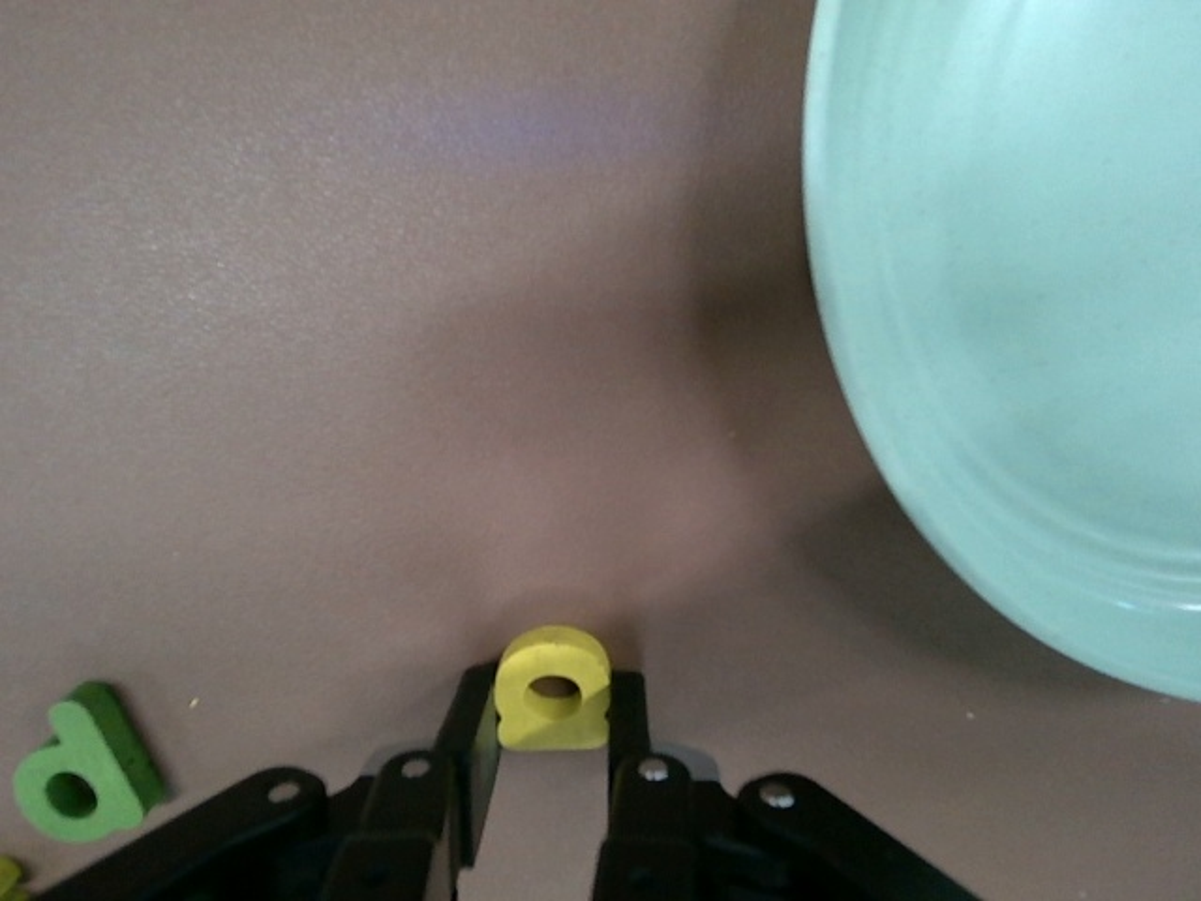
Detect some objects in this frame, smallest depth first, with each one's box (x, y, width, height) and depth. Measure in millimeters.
- light turquoise plate: [803, 0, 398, 698]; 129 mm
- green foam letter: [13, 681, 152, 162]; 151 mm

